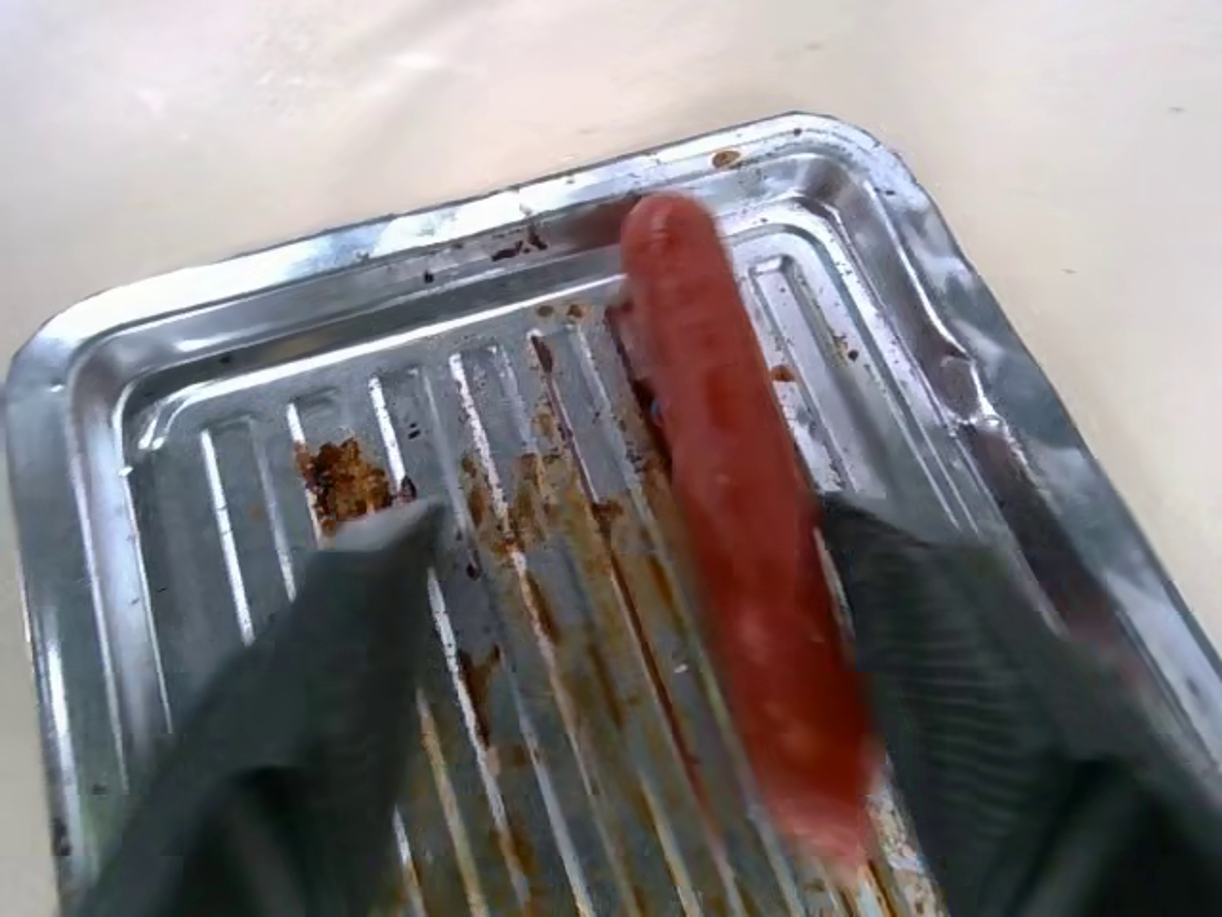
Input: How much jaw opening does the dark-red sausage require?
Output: 18 millimeters
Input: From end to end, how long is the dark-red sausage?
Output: 96 millimeters
